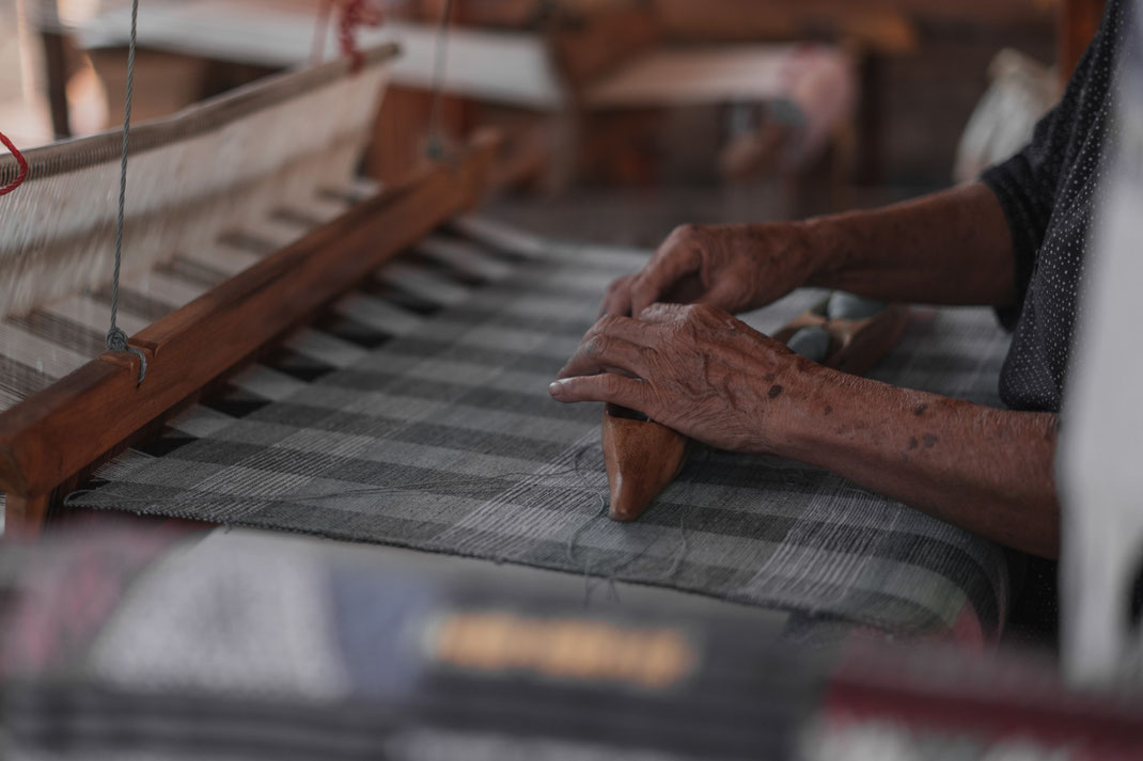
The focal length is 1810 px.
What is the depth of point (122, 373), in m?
1.17
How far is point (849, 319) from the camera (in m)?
1.36
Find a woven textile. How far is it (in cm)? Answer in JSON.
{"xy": [546, 479], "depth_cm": 117.2}
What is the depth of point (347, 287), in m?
1.53
